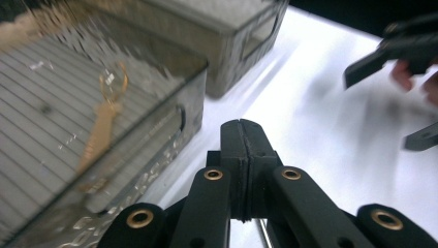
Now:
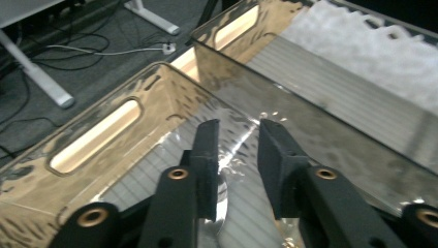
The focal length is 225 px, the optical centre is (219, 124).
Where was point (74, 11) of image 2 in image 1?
out of view
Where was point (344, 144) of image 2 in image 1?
[145, 18]
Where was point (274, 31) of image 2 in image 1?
out of view
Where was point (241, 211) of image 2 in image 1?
[78, 87]
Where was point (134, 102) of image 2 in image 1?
out of view
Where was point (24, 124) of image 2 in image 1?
out of view
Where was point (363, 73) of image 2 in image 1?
[211, 12]
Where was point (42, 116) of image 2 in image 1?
out of view
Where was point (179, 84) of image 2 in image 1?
out of view
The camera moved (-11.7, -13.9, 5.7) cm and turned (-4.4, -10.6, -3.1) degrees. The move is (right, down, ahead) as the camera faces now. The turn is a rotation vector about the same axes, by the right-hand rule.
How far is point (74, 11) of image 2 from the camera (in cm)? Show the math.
In image 1: out of view, so can't triangulate
Depth by eye ~ 156.3 cm
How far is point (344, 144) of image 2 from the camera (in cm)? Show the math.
In image 1: (145, 18)
Lens distortion: small
Corrected for the turn = (145, 18) rotated by (4.4, 10.6, 3.1) degrees = (193, -2)
Shift in x = 193 - 344 = -151 px
Pixels from centre = 193 - 219 = -26 px
Depth = (focal length * move right - pixels from centre * move ahead) / shift = (225 * (-11.7) - (-26) * 5.7) / (-151) = (-2632.5 - (-148.2)) / (-151) = -2484.3 / (-151) = 16.5 cm
